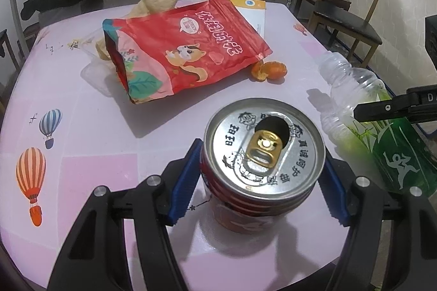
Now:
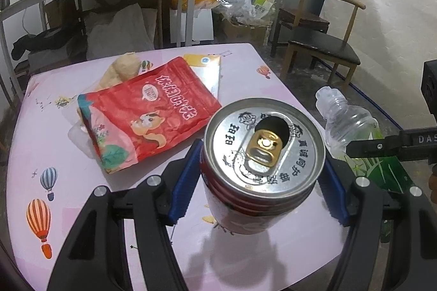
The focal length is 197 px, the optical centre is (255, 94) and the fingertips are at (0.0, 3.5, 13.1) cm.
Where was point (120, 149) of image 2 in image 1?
[152, 77]
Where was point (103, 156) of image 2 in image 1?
[130, 82]
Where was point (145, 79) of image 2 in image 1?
[183, 12]
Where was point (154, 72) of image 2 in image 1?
[194, 7]
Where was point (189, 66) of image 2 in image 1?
[233, 5]
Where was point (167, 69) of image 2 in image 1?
[209, 5]
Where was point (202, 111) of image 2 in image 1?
[248, 49]
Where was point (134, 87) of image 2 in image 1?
[170, 19]
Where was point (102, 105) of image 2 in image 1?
[131, 31]
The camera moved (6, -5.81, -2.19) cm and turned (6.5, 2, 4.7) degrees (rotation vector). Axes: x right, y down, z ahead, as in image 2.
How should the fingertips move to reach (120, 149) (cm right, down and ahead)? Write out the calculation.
Match in image 1: (152, 77)
Lens distortion: too large to triangulate
Estimated depth ≈ 20.2 cm
Right of the camera ≈ -17.4 cm
Down from the camera ≈ 7.0 cm
From the fingertips = (right, down, depth) - fingertips = (-17.4, 7.0, 20.2) - (0.0, 3.5, 13.1) = (-17.4, 3.5, 7.1) cm
Between the fingers? no
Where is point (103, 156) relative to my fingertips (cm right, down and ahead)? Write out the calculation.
Match in image 1: (130, 82)
Lens distortion: too large to triangulate
Estimated depth ≈ 17.6 cm
Right of the camera ≈ -18.3 cm
Down from the camera ≈ 7.4 cm
From the fingertips = (right, down, depth) - fingertips = (-18.3, 7.4, 17.6) - (0.0, 3.5, 13.1) = (-18.3, 3.9, 4.5) cm
Between the fingers? no
